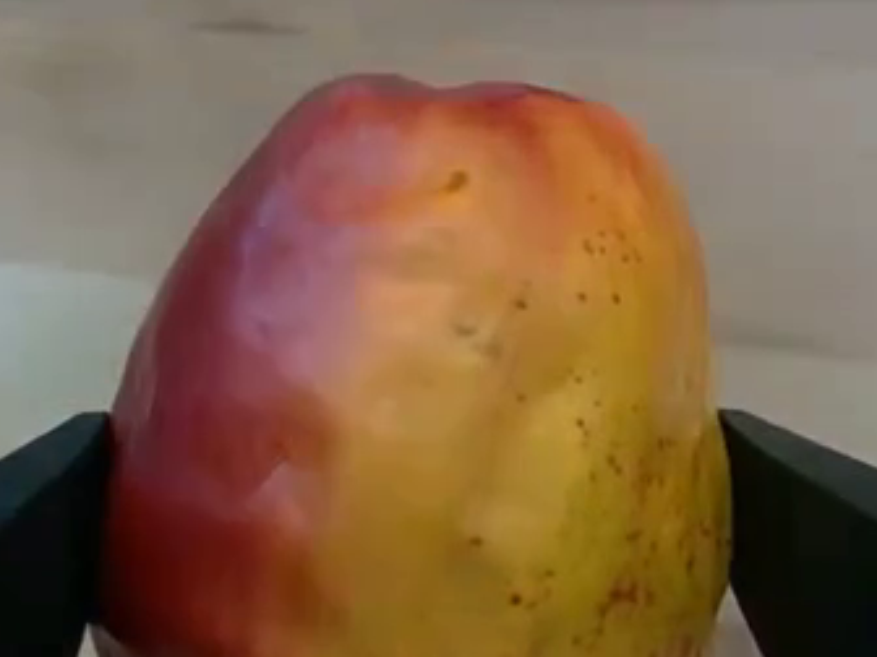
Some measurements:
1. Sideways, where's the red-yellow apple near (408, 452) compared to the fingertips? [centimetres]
0.5 left
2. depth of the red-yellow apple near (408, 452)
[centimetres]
7.8
